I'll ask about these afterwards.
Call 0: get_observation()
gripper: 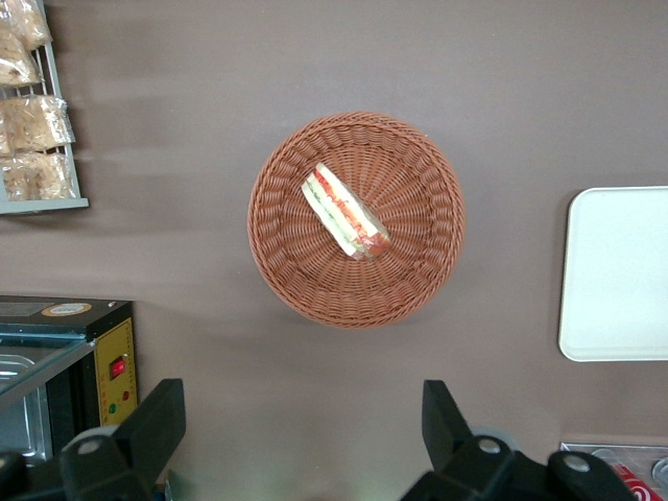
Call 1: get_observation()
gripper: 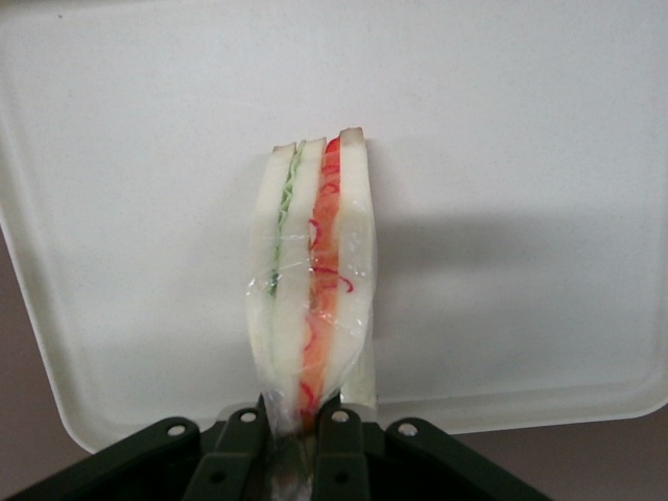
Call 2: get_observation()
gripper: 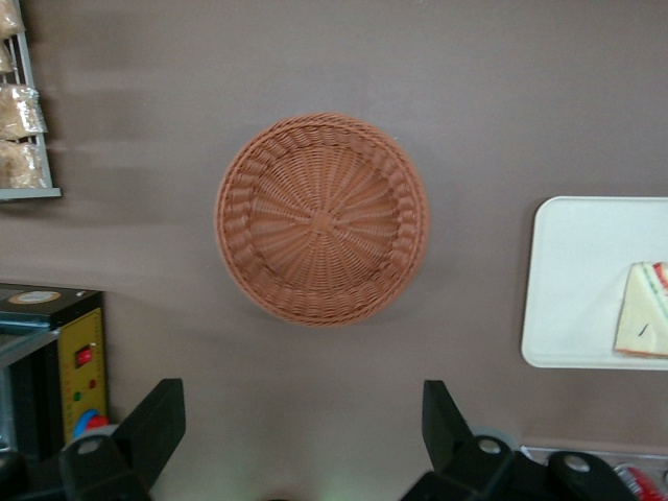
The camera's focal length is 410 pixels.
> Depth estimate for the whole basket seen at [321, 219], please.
around 592mm
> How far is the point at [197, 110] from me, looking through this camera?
around 582mm
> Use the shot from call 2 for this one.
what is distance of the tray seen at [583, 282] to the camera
around 608mm
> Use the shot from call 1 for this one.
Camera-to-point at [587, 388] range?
around 249mm
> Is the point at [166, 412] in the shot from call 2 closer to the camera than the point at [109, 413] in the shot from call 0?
yep
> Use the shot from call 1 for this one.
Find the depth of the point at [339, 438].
around 107mm
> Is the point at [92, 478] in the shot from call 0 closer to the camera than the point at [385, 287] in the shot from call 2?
yep
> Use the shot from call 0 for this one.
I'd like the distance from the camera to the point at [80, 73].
around 574mm
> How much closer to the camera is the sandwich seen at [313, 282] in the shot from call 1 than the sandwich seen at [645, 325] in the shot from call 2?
473mm
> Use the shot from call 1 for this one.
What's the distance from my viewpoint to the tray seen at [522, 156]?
around 216mm
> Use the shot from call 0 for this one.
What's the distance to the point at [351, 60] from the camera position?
around 560mm
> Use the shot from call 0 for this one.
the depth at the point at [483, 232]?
around 598mm
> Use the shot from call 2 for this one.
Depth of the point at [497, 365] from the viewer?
around 642mm
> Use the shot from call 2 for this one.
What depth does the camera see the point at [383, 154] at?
around 541mm
